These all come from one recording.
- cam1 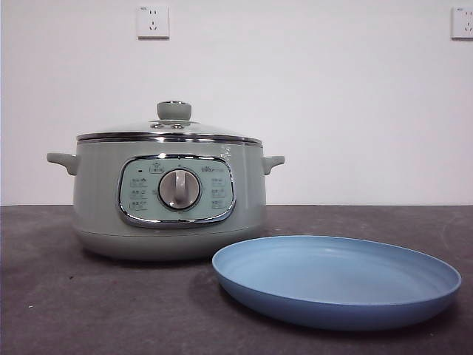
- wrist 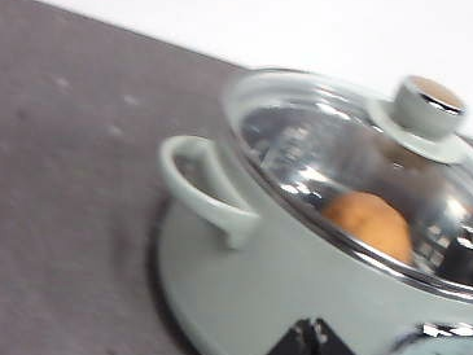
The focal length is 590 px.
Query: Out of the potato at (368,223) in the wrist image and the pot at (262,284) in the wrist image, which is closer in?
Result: The pot is nearer the lens.
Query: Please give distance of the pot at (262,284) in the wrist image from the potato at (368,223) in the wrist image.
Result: I get 9.8 cm.
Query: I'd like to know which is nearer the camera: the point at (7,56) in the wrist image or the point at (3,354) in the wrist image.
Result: The point at (3,354) in the wrist image is closer to the camera.
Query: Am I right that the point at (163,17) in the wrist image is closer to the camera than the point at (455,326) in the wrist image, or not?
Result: no
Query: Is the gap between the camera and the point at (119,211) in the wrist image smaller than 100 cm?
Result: yes
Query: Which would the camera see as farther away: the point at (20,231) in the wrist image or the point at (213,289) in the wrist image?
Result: That's the point at (20,231) in the wrist image.
